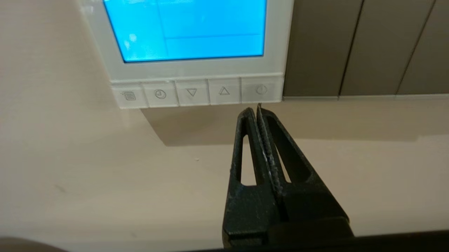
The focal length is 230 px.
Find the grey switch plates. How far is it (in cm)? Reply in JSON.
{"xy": [351, 46], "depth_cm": 9.8}
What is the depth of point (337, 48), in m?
0.099
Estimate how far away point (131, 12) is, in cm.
9.0
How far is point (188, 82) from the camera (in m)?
0.108
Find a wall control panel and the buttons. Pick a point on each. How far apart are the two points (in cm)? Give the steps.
Wall control panel: pixel (277, 42), depth ≈ 9.6 cm
Buttons: pixel (196, 92), depth ≈ 11.1 cm
Difference in the image plane ≈ 4.1 cm
Depth difference = 11.1 − 9.6 = 1.5 cm
Total distance = √(difference in the image plane² + depth difference²) = √(4.1² + 1.5²) = 4.4 cm
